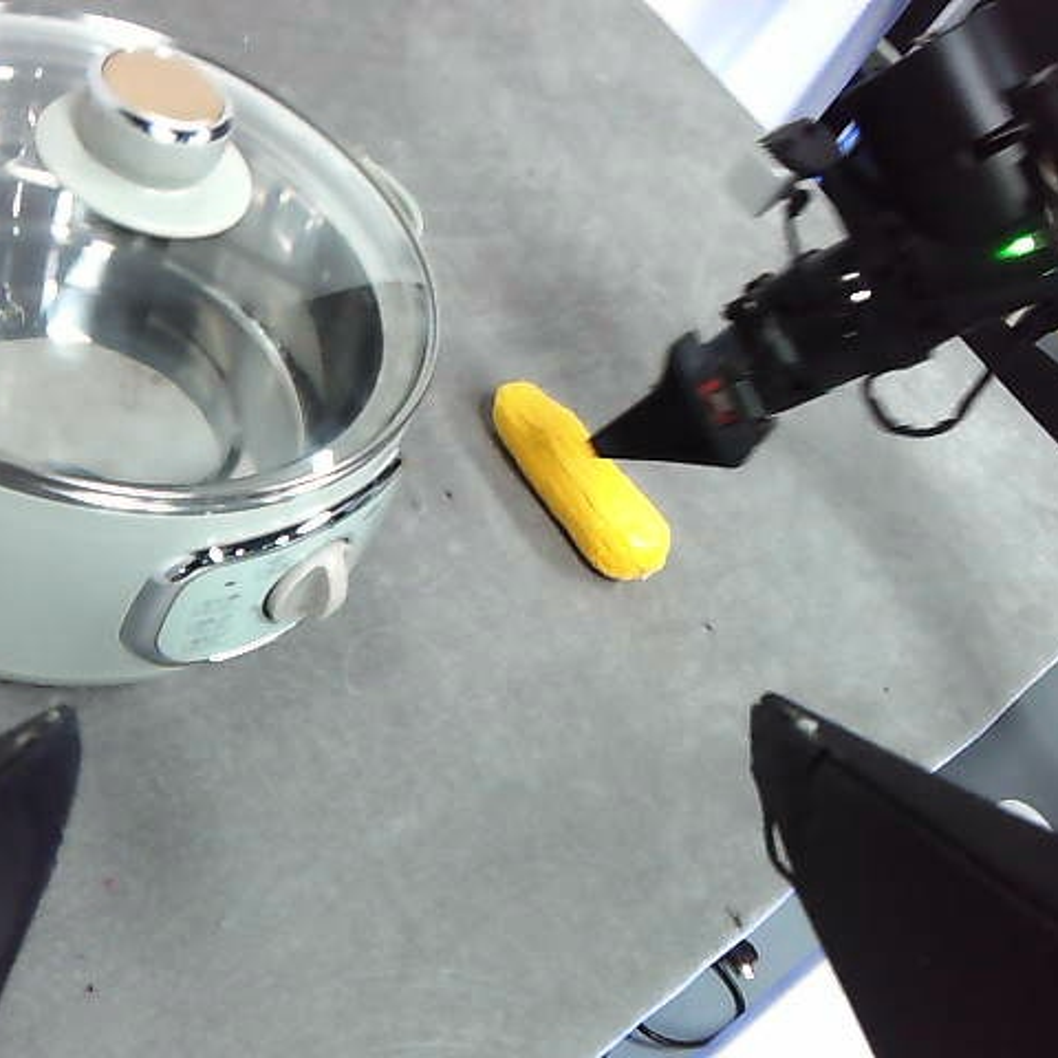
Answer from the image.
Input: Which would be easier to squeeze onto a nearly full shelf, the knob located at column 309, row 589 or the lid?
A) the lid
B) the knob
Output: B) the knob
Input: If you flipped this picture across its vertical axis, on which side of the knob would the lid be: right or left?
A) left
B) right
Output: B) right
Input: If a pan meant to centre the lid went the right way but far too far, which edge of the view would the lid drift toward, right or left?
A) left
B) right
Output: B) right
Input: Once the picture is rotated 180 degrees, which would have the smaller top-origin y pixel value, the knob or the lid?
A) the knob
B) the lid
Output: A) the knob
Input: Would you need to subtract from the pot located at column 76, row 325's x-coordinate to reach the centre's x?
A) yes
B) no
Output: B) no
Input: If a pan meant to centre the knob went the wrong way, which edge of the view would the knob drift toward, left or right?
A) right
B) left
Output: B) left
